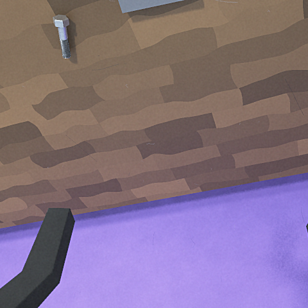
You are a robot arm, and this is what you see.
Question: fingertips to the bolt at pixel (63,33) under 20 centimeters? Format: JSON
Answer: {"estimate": false}

